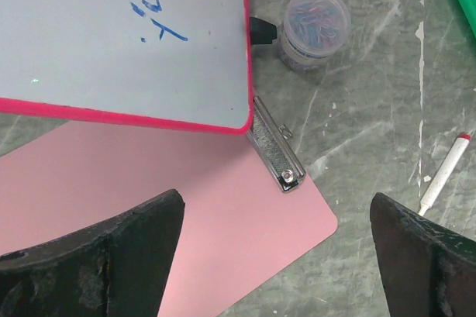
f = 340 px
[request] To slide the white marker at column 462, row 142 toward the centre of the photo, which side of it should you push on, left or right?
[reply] Right
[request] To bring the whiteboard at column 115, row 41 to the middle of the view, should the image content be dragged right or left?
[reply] Right
